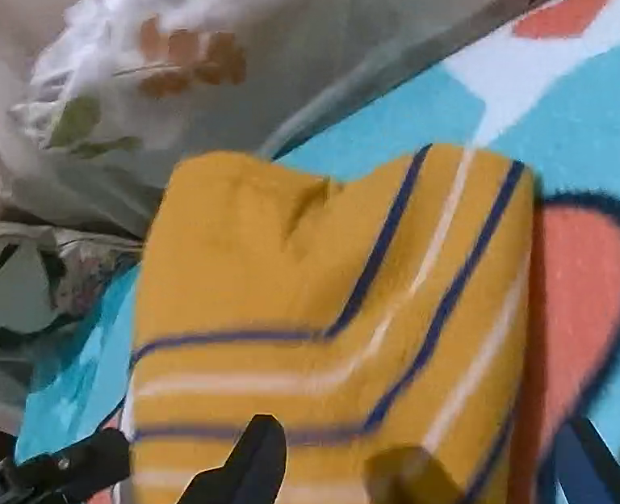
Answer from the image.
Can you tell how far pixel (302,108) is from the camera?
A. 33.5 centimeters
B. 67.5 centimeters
A
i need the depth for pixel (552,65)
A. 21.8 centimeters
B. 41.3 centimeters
A
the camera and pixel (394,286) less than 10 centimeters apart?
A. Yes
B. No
B
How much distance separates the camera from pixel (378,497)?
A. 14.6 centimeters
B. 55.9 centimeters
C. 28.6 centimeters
A
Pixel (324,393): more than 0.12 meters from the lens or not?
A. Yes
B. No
A
